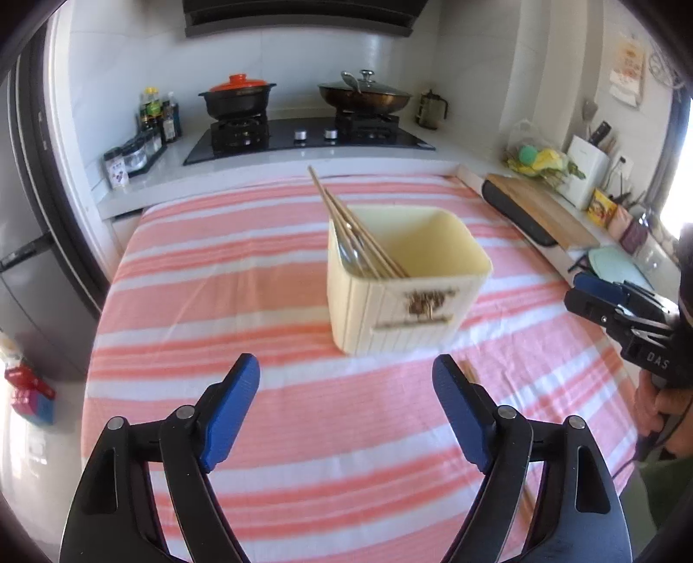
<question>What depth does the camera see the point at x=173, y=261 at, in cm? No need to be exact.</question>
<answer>39 centimetres or so.</answer>
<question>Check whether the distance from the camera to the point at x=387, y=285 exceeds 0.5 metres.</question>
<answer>no</answer>
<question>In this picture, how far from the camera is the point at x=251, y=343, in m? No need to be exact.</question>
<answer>Close to 0.30 metres.</answer>
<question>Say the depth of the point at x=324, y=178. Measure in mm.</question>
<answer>The camera is 622 millimetres from the point at x=324, y=178.</answer>
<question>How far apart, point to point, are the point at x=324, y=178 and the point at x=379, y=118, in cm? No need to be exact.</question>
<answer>Close to 39 centimetres.</answer>
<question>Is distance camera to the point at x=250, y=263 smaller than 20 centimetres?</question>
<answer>no</answer>
